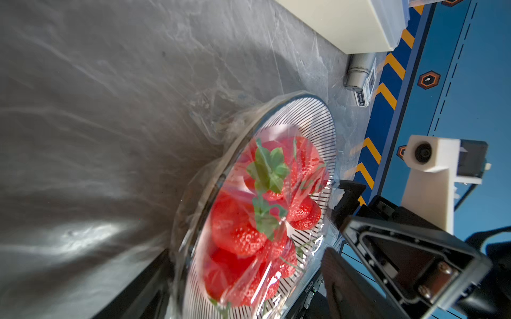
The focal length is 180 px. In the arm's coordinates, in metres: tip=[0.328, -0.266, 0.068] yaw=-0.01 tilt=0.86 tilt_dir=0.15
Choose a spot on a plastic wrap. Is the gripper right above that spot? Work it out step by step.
Plastic wrap: at (250, 278)
Spot straight below the gripper: (242, 251)
Error right in the image ≈ 0.003 m
Error up in the image ≈ -0.020 m
Image right, in the arm's axes = (cos(yaw), sin(yaw)) = (cos(-0.01), sin(-0.01)) = (1.000, -0.010)
Image up, in the arm's axes = (-sin(yaw), cos(yaw)) = (0.010, 1.000)
Move = error right * image right + error up * image up = 0.003 * (1.000, -0.010) + (-0.020) * (0.010, 1.000) = (0.003, -0.020) m
Target = tip + move = (0.328, -0.266) + (0.003, -0.020) = (0.331, -0.286) m
Length of the move = sqrt(0.003^2 + (-0.020)^2) = 0.02022 m
Lined up (within 0.02 m)? 0.02022 >= 0.02, so no
